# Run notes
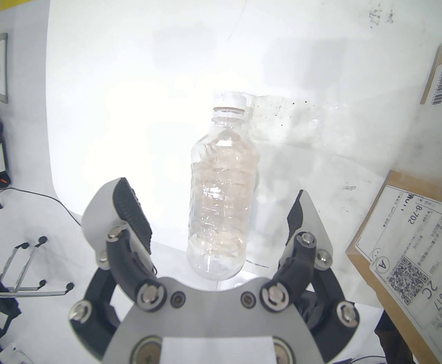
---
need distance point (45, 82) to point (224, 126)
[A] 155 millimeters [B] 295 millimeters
B
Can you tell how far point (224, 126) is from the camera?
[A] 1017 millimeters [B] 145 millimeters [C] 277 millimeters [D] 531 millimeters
B
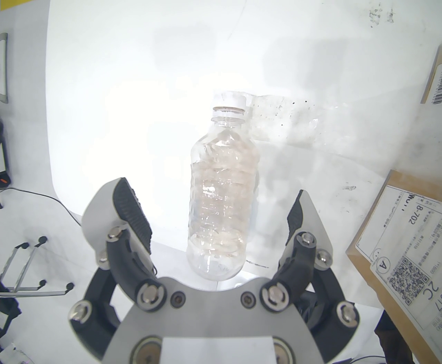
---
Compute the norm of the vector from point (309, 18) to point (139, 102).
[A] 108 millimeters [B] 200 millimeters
B
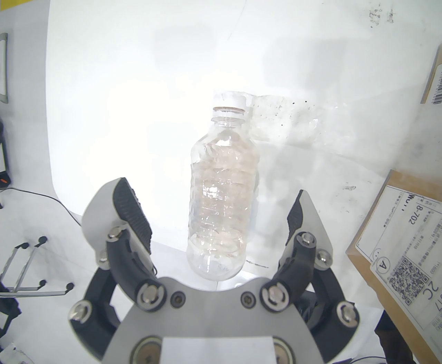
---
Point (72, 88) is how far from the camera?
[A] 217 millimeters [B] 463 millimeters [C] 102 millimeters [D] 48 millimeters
A
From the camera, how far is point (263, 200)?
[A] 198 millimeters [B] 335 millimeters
A
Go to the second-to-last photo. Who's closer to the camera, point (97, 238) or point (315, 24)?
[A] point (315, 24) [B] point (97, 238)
B
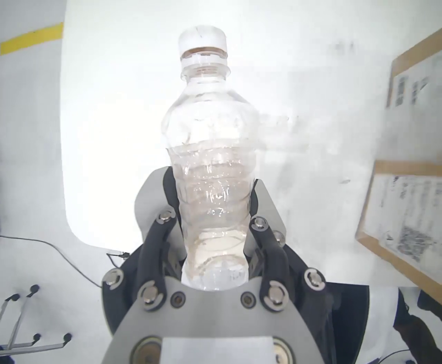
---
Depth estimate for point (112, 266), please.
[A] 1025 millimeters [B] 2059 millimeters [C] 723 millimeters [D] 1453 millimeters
A
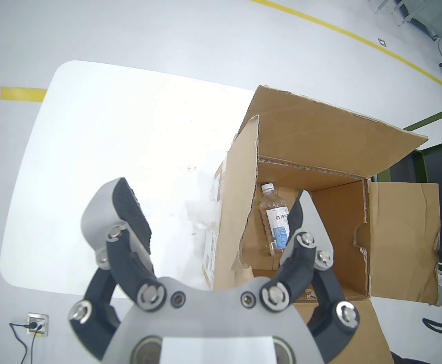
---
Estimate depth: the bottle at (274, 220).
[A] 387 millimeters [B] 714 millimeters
A
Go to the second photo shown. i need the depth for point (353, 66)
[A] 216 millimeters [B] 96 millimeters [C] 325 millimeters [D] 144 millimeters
D
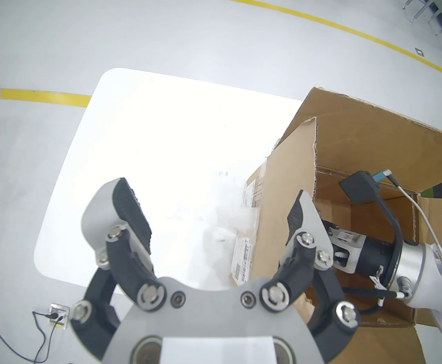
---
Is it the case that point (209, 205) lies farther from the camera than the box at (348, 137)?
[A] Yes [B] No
A
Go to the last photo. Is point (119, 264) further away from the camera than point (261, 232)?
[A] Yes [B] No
B
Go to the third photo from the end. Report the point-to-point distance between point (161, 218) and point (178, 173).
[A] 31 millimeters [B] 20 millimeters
A
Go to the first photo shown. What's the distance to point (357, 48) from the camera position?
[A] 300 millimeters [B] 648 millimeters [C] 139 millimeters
C
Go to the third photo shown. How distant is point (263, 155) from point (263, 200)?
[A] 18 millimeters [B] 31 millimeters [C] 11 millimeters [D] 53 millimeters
D
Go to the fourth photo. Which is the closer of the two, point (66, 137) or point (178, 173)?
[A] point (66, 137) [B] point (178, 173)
B
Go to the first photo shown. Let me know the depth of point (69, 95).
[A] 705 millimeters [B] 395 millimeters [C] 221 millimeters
C
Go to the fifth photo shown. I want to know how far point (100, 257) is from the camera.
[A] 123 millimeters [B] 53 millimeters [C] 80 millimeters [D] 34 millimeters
C
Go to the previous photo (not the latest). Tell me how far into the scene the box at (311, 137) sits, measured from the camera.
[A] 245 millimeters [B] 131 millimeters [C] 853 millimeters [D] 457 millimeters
A
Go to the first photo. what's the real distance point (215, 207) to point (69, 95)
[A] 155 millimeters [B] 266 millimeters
B
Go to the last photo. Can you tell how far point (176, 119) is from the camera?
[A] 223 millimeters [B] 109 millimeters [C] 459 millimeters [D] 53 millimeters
C
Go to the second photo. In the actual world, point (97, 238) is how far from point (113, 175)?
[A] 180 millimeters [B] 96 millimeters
A
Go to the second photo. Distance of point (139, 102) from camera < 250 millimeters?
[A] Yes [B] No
A
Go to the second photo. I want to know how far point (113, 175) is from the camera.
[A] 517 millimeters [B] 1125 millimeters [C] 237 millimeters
C
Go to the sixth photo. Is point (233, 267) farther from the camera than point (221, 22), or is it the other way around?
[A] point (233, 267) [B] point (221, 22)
B
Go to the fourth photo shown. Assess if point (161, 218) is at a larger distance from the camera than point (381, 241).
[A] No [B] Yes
A
